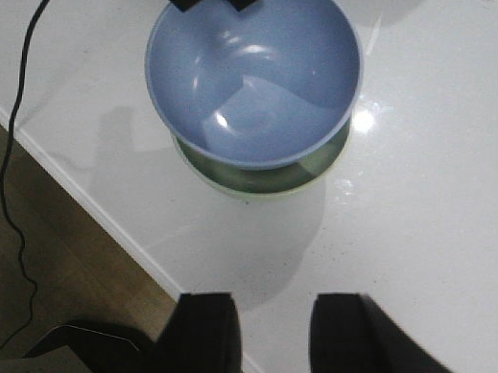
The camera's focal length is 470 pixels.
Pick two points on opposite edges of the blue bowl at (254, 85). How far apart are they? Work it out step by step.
Actual size ≈ 13.4 cm
Edges: (152, 98), (360, 57)
Size in pixels = sqrt((360 - 152)^2 + (98 - 57)^2) = 212 px
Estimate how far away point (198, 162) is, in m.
0.337
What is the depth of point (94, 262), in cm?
107.9
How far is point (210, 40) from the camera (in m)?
0.343
